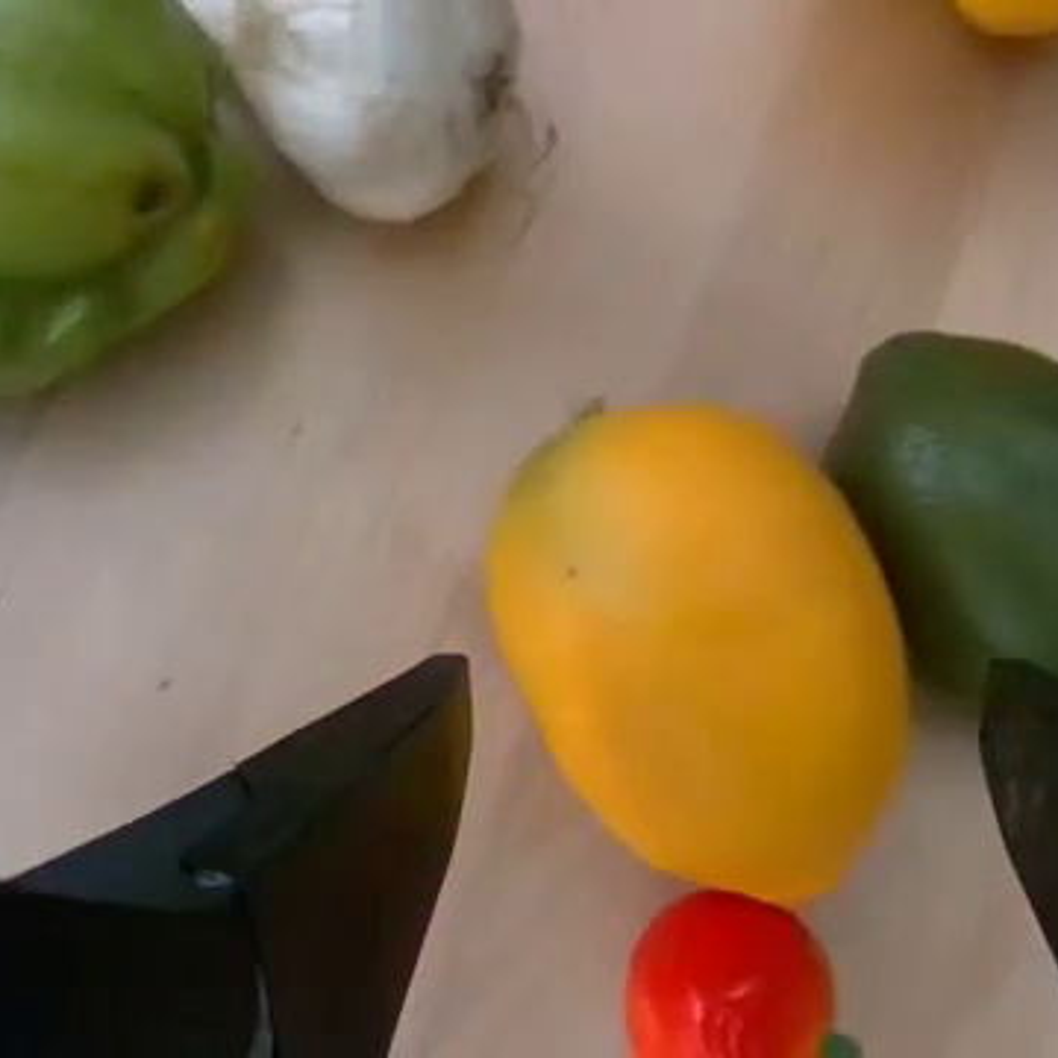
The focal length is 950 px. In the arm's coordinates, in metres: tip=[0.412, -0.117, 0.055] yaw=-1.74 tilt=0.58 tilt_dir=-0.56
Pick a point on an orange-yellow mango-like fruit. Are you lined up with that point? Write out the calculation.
Orange-yellow mango-like fruit: at (697, 648)
Where the gripper would land: (673, 704)
Error right in the image ~ 0.003 m
Error up in the image ~ 0.007 m
Image right, in the arm's axes = (cos(yaw), sin(yaw)) = (cos(-1.74), sin(-1.74)) = (-0.168, -0.986)
Image up, in the arm's axes = (-sin(yaw), cos(yaw)) = (0.986, -0.168)
Move = error right * image right + error up * image up = 0.003 * (-0.168, -0.986) + 0.007 * (0.986, -0.168) = (0.006, -0.004) m
Goal = tip + move = (0.412, -0.117) + (0.006, -0.004) = (0.418, -0.121) m
Distance to move = sqrt(0.006**2 + (-0.004)**2) = 0.007 m
Lined up (within 0.02 m)? 0.007 < 0.02, so yes
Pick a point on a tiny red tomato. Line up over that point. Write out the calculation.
Tiny red tomato: at (727, 977)
Where the gripper would land: (673, 704)
Error right in the image ~ 0.016 m
Error up in the image ~ -0.040 m
Image right, in the arm's axes = (cos(yaw), sin(yaw)) = (cos(-1.74), sin(-1.74)) = (-0.168, -0.986)
Image up, in the arm's axes = (-sin(yaw), cos(yaw)) = (0.986, -0.168)
Move = error right * image right + error up * image up = 0.016 * (-0.168, -0.986) + (-0.040) * (0.986, -0.168) = (-0.042, -0.009) m
Goal = tip + move = (0.412, -0.117) + (-0.042, -0.009) = (0.370, -0.126) m
Distance to move = sqrt((-0.042)**2 + (-0.009)**2) = 0.043 m
Lined up before moving (within 0.02 m)? 0.043 >= 0.02, so no
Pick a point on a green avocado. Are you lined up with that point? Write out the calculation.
Green avocado: at (1015, 545)
Where the gripper would land: (673, 704)
Error right in the image ~ 0.053 m
Error up in the image ~ 0.022 m
Image right, in the arm's axes = (cos(yaw), sin(yaw)) = (cos(-1.74), sin(-1.74)) = (-0.168, -0.986)
Image up, in the arm's axes = (-sin(yaw), cos(yaw)) = (0.986, -0.168)
Move = error right * image right + error up * image up = 0.053 * (-0.168, -0.986) + 0.022 * (0.986, -0.168) = (0.013, -0.056) m
Goal = tip + move = (0.412, -0.117) + (0.013, -0.056) = (0.425, -0.173) m
Distance to move = sqrt(0.013**2 + (-0.056)**2) = 0.057 m
Lined up (within 0.02 m)? 0.057 >= 0.02, so no
